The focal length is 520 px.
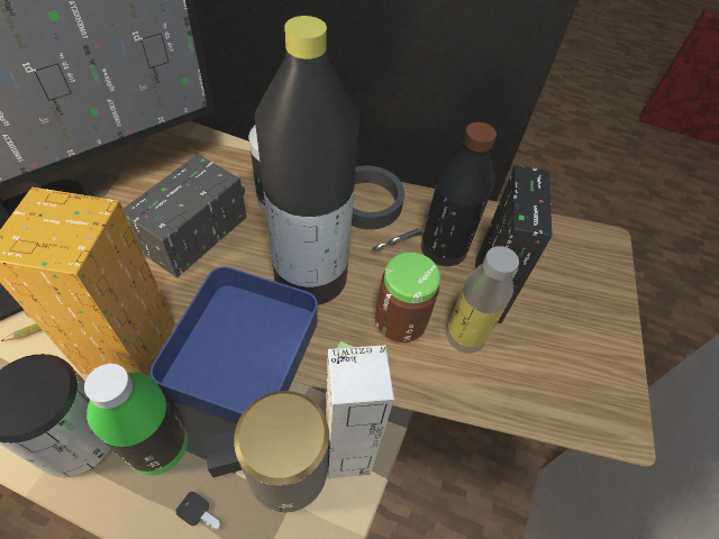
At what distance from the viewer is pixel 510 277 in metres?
0.476

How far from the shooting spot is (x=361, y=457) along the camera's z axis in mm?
442

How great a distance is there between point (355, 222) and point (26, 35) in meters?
0.387

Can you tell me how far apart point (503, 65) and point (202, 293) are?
59.8 cm

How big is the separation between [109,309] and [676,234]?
184.1cm

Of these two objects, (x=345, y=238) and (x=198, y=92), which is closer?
(x=345, y=238)

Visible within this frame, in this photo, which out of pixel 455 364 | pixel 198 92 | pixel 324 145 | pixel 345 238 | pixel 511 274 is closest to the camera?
pixel 324 145

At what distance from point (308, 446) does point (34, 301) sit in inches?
9.78

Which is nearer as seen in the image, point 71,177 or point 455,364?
point 455,364

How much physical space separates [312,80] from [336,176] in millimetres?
86

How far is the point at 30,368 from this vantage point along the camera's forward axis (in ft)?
1.376

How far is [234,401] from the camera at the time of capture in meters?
0.523

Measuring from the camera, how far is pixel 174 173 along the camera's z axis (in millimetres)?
609

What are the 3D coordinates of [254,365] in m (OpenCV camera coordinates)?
(-0.111, 0.102, 0.547)

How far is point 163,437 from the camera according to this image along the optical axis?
0.436 meters

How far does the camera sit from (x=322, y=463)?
408 mm

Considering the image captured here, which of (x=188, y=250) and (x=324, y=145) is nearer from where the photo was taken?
(x=324, y=145)

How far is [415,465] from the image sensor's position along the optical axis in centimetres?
124.1

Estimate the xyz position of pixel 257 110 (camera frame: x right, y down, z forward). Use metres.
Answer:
(-0.084, -0.131, 0.426)

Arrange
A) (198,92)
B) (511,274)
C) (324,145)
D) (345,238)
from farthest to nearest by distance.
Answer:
1. (198,92)
2. (345,238)
3. (511,274)
4. (324,145)

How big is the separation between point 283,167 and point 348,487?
301 millimetres

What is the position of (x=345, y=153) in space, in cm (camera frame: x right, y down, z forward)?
(-1.2, -9.7, 43.0)

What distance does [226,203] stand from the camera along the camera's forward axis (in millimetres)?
615
